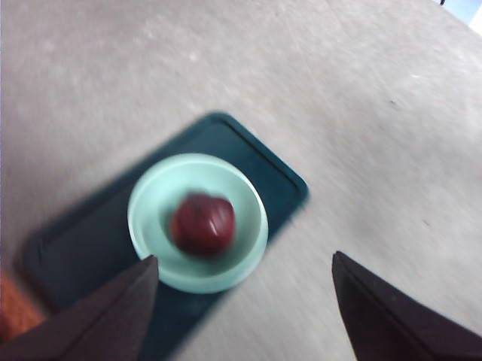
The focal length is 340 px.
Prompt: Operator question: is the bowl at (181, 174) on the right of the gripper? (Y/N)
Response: N

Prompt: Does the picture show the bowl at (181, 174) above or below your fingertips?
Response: above

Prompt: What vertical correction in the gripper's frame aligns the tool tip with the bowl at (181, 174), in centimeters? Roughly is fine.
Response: down by 4 cm

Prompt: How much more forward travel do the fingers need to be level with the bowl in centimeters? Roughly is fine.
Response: 21 cm

